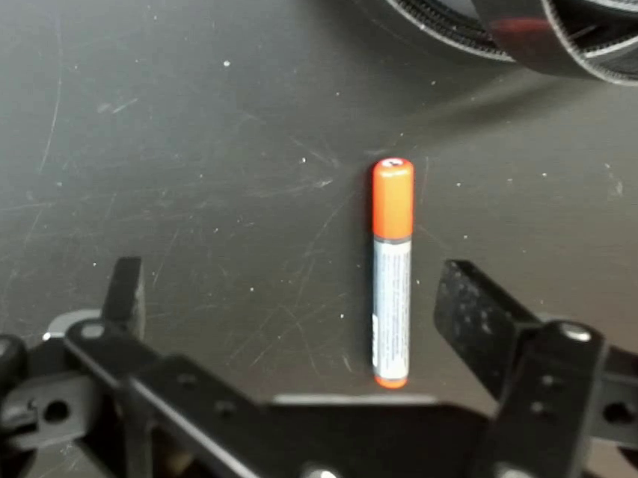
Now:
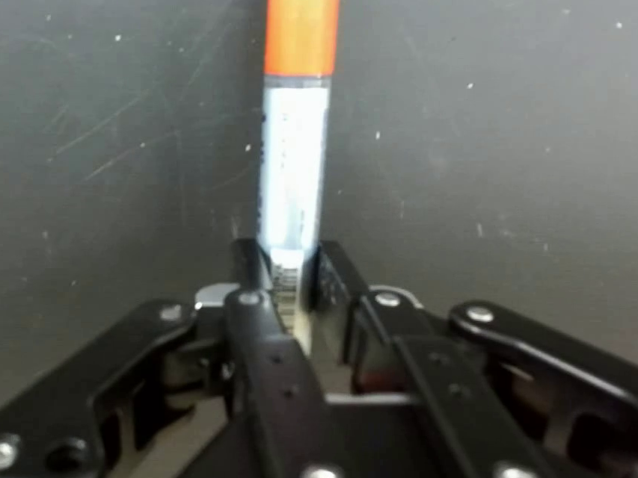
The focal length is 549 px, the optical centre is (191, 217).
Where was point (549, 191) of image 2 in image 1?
[532, 271]
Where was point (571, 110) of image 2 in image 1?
[531, 226]
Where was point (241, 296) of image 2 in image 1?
on the gripper
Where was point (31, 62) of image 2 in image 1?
[204, 319]
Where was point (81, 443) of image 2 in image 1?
on the gripper
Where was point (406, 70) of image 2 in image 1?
[424, 243]
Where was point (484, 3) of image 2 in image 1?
[459, 194]
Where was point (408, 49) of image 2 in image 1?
[422, 233]
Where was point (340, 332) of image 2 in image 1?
on the gripper
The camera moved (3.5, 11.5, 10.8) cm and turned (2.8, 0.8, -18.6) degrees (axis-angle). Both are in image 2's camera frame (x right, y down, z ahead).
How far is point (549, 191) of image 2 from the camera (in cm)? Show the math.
In image 1: (532, 271)
Lens distortion: small
Without the rotation = (532, 271) rotated by (-2.8, -0.8, 18.6) degrees = (486, 403)
Disparity in y = 403 - 191 = 212 px
Pixels from centre = 403 - 217 = 186 px
Depth = (focal length * move down - pixels from centre * move ahead) / disparity = (549 * 11.5 - 186 * 10.8) / 212 = (6313.5 - 2008.8) / 212 = 4304.7 / 212 = 20.3 cm
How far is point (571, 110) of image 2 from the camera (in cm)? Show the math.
In image 1: (531, 226)
Lens distortion: small
Without the rotation = (531, 226) rotated by (-2.8, -0.8, 18.6) degrees = (498, 359)
Disparity in y = 359 - 110 = 249 px
Pixels from centre = 359 - 217 = 142 px
Depth = (focal length * move down - pixels from centre * move ahead) / disparity = (549 * 11.5 - 142 * 10.8) / 249 = (6313.5 - 1533.6) / 249 = 4779.9 / 249 = 19.2 cm
